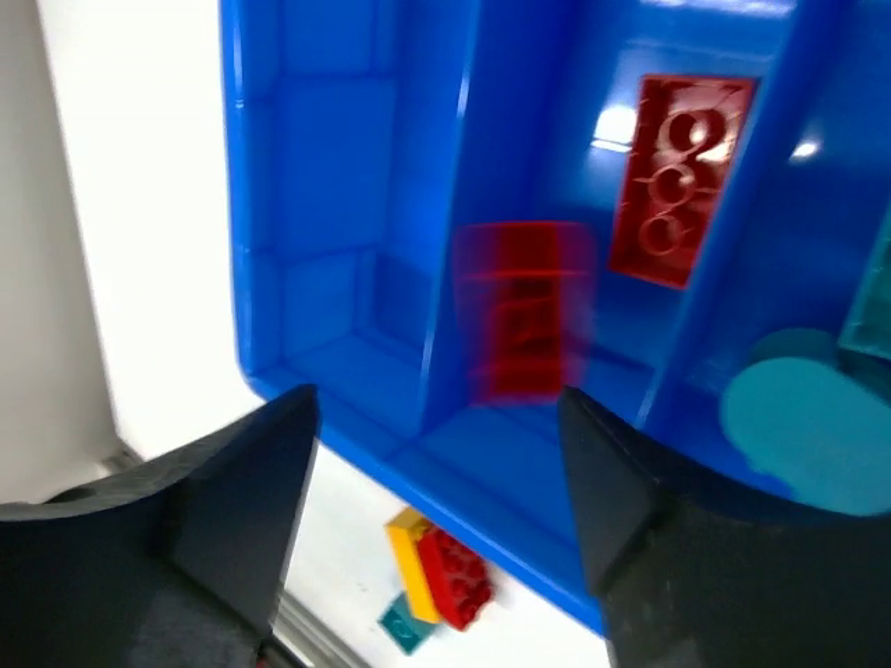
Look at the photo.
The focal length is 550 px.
Q: If a tool sweeps the red lego @ column 691, row 117 leftward in the camera image, does the red lego @ column 691, row 117 get closer to the yellow lego @ column 409, row 525?
A: yes
Q: If the yellow lego @ column 409, row 525 slid steadily rightward across the picture while the red lego @ column 691, row 117 stayed put, would their side-to-side gap shrink at first?
A: yes
Q: If a fog effect that thickens with distance were added to this image, which of the yellow lego @ column 409, row 525 or the red lego @ column 691, row 117 would look more washed out?
A: the yellow lego
Q: Suppose someone insists the red lego @ column 691, row 117 is not farther from the camera than the yellow lego @ column 409, row 525. Are they right or wrong?
A: right
